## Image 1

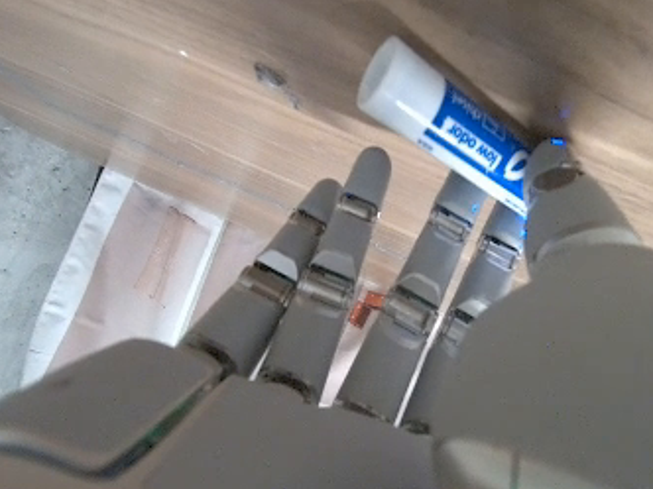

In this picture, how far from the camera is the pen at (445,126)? Close to 116 mm.
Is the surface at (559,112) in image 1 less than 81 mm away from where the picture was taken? no
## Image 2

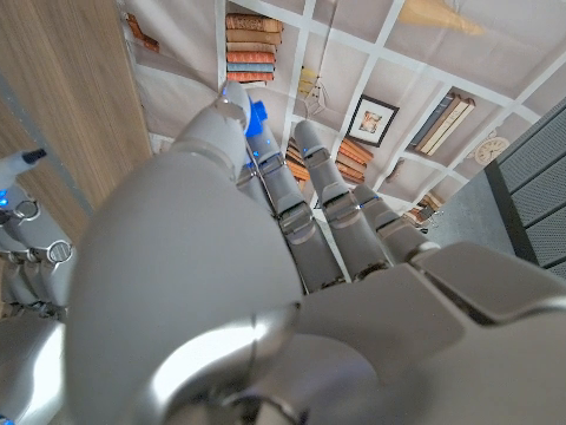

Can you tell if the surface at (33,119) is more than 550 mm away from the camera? no
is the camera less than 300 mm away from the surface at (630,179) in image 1 yes
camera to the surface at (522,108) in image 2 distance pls Estimated at 522 mm.
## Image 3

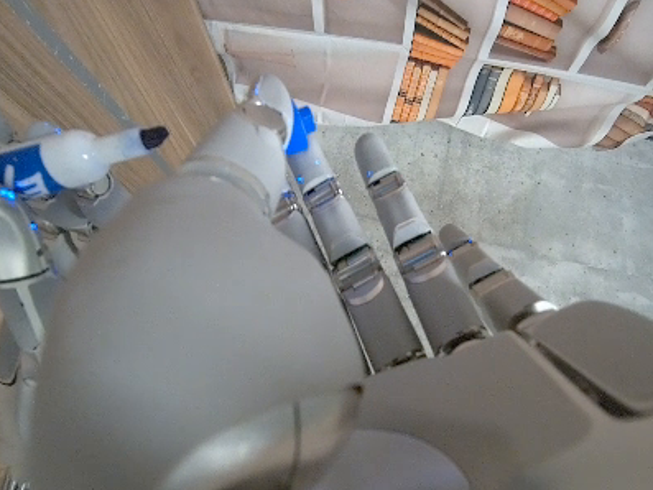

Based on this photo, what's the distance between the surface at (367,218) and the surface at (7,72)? 653 mm or so.
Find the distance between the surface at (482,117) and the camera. Approximately 765 mm.
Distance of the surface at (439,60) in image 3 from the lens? Approximately 688 mm.
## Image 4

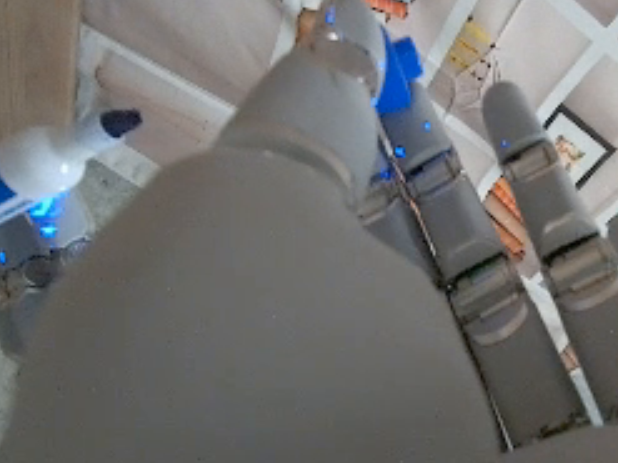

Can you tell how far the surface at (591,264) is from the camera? About 117 mm.
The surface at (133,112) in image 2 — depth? 629 mm, roughly.
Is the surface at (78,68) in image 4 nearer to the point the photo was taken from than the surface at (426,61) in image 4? no
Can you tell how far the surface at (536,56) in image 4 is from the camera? 575 mm.
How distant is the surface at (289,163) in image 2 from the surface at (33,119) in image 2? It comes to 531 mm.
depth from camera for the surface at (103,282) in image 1 700 mm.
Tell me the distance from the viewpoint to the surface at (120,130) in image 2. The surface at (120,130) in image 2 sits about 600 mm away.
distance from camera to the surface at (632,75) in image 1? It's 95 mm away.
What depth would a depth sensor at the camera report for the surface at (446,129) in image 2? Roughly 596 mm.
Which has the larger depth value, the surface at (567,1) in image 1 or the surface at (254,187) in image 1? Farther: the surface at (254,187) in image 1
